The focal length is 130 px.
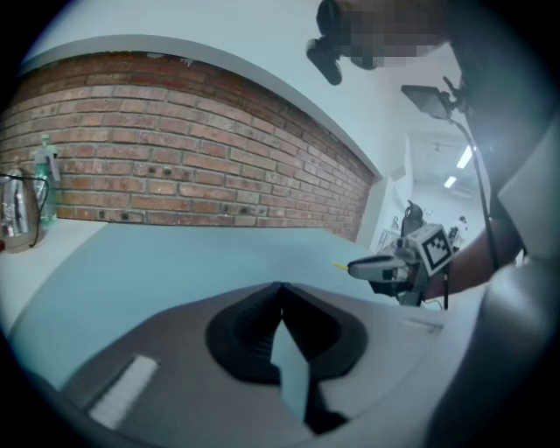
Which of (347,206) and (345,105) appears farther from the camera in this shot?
(347,206)

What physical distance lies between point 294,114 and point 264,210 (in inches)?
20.85

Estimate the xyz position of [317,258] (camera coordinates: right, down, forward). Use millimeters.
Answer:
(139, 147, 477)

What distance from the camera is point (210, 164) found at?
459 millimetres

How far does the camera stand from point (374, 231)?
1.380 m

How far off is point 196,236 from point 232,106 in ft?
1.728

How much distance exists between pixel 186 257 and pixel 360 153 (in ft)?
3.963

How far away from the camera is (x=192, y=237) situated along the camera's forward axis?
0.406m

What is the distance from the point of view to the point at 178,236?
1.259 ft

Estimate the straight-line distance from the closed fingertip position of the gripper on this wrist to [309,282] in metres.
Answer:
0.257

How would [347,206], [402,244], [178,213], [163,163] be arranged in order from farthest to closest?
[347,206] > [178,213] > [163,163] > [402,244]

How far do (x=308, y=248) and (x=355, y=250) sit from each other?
0.971 ft

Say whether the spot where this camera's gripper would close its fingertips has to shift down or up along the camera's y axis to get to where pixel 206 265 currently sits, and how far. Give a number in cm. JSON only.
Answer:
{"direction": "down", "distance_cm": 6.3}

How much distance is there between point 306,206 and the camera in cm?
82.8

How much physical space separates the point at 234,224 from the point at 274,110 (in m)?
0.567

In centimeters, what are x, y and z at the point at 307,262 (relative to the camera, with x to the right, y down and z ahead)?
(9.2, 14.7, 43.0)

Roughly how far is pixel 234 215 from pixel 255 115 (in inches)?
18.02

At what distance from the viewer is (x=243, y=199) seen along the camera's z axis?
0.580 metres

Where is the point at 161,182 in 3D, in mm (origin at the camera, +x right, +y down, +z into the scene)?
(-425, -132, 375)

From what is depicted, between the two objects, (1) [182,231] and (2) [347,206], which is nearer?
(1) [182,231]

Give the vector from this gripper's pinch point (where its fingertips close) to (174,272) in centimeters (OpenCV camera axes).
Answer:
(-24.3, 6.6, 12.9)

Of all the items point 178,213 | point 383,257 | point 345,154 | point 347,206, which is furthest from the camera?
point 347,206

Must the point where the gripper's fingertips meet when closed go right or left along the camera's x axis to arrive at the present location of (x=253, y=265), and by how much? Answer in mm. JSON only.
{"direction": "left", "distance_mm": 82}

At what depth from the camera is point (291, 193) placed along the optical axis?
72.9cm

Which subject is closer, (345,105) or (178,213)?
(178,213)

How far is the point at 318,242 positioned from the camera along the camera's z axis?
642 millimetres

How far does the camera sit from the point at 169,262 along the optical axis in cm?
26.3
